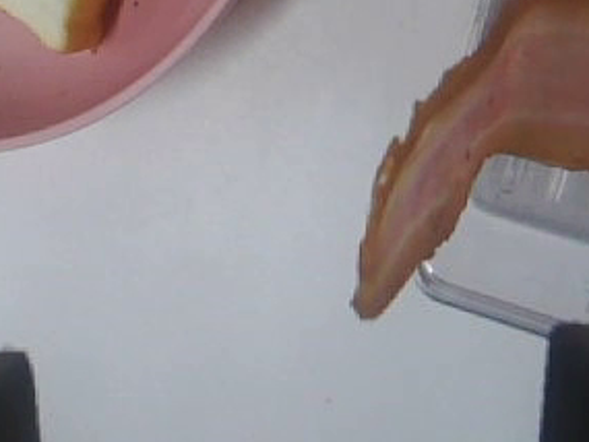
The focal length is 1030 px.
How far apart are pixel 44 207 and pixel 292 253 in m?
0.074

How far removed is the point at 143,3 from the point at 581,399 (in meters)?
0.189

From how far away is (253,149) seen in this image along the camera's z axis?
277 millimetres

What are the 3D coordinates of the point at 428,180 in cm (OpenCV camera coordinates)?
(2.4, -0.7, 18.6)

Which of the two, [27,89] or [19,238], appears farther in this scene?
[19,238]

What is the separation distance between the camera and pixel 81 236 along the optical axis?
0.297 m

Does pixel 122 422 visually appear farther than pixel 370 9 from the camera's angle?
Yes

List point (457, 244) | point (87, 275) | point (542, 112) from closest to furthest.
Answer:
point (542, 112) → point (457, 244) → point (87, 275)

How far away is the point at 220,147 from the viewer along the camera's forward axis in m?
0.280

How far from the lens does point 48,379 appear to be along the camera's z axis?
1.021ft

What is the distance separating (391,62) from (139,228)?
0.282 ft

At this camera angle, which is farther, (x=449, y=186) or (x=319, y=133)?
(x=319, y=133)

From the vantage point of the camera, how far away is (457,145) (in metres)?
0.192

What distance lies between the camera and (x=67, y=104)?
0.264 m

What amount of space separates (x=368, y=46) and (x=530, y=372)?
9.4 centimetres

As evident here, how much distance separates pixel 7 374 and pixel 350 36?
0.172 meters

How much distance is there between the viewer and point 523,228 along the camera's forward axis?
265mm

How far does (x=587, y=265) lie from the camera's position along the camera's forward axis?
0.862ft

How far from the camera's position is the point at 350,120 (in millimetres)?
269

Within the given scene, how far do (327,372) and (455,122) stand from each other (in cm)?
11.8

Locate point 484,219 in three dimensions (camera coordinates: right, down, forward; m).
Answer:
(0.049, 0.000, 0.266)

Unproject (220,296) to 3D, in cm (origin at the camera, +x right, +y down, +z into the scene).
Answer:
(-2.1, 2.1, 29.1)

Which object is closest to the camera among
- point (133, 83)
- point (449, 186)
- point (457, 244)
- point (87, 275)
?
point (449, 186)
